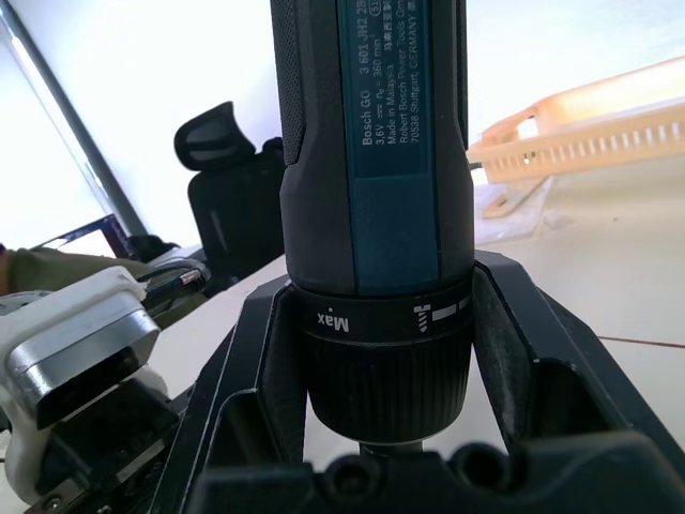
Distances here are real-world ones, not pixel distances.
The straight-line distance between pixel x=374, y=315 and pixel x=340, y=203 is 2.0 centimetres.
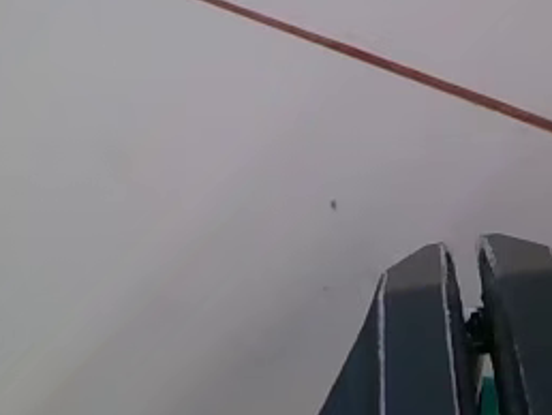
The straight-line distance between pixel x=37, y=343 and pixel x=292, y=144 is 5.6 centimetres.
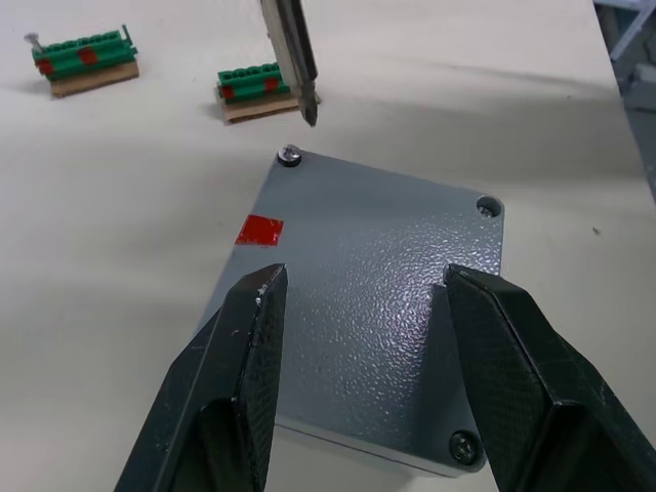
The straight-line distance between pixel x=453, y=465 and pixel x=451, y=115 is 18.8 centimetres.
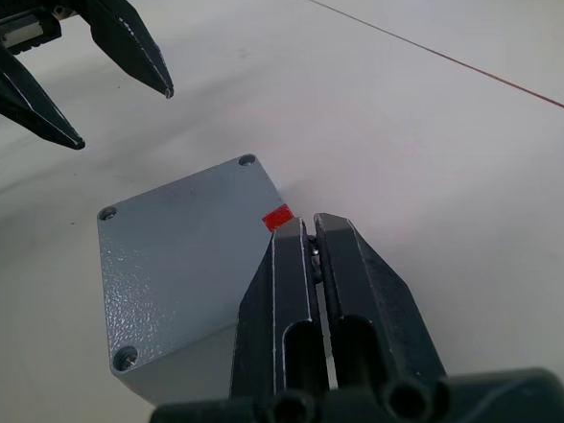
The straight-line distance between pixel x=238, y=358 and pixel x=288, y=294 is 1.4 centimetres.
